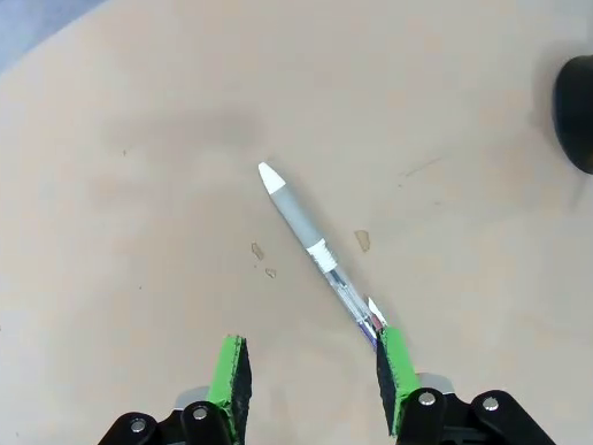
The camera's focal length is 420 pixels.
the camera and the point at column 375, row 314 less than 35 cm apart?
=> yes
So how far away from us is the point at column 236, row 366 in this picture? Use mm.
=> 126 mm
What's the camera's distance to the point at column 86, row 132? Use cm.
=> 21.2 cm
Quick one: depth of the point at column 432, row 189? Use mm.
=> 227 mm
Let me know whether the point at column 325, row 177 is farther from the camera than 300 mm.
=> no
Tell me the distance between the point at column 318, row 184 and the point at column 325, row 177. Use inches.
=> 0.2 in
